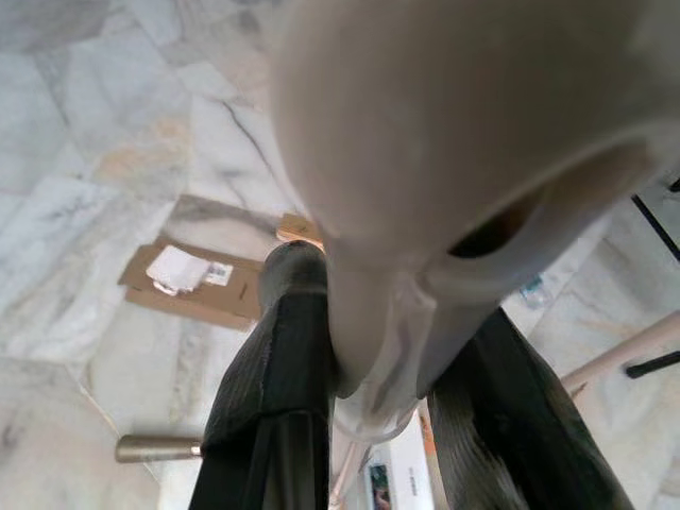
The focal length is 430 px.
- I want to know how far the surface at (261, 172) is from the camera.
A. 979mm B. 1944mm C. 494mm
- A
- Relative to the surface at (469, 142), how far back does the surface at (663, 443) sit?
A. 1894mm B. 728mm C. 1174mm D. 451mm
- B
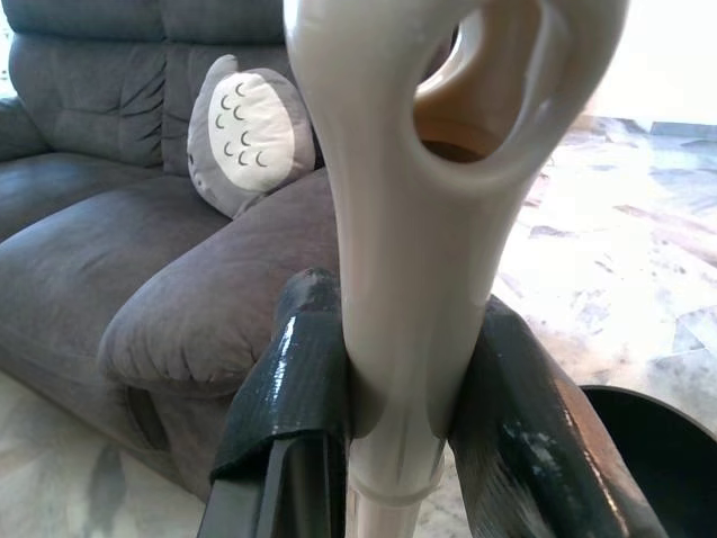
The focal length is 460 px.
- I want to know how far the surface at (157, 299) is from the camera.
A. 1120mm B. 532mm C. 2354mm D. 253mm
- B
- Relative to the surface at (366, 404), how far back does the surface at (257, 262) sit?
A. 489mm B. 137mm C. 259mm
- A
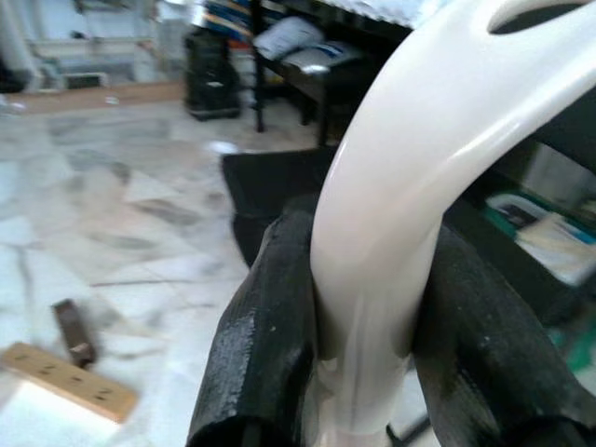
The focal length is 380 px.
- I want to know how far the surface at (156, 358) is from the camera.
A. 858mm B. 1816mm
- A
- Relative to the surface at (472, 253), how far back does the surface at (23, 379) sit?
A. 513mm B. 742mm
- B
